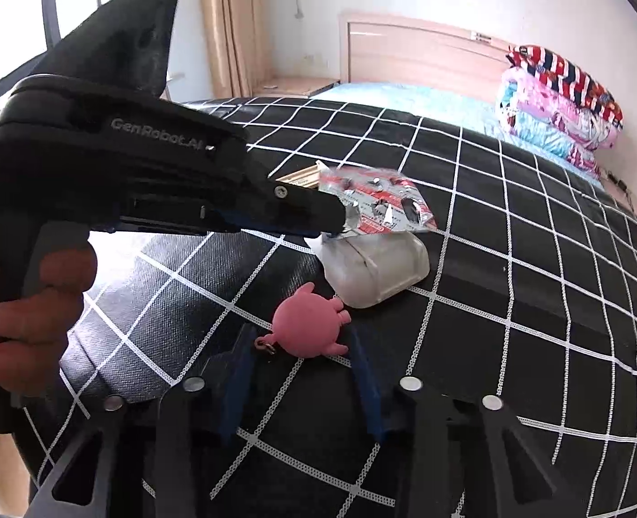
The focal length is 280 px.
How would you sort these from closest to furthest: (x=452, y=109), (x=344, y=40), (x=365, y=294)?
(x=365, y=294) → (x=452, y=109) → (x=344, y=40)

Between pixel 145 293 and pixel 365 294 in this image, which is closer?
pixel 365 294

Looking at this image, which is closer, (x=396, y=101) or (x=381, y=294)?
(x=381, y=294)

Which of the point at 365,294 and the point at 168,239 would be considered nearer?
the point at 365,294

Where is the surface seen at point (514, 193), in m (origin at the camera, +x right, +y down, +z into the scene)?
(0.174, -0.059, 0.197)

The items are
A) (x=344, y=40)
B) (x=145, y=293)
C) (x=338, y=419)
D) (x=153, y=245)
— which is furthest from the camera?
(x=344, y=40)

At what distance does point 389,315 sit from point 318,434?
0.067 metres

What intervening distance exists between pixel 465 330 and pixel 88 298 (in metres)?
0.244

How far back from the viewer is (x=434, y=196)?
7.68 inches

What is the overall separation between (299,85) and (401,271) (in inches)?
73.66

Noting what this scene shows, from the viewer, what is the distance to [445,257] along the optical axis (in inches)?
6.19

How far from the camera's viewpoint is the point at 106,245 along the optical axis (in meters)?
0.184

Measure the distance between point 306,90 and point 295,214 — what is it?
1709 millimetres

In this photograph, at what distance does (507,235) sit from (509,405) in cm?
12.0

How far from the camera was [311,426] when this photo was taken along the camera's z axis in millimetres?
103

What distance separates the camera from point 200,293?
15.0 cm

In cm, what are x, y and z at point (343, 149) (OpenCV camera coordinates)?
(2.4, -10.3, 24.5)

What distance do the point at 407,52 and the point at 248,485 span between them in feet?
6.372

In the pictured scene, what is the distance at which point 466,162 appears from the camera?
0.745 feet

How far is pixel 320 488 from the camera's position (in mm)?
83

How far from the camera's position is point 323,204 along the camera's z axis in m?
0.126

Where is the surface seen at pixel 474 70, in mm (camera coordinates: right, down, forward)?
(952, -1131, 1183)

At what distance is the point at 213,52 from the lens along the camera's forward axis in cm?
125.1
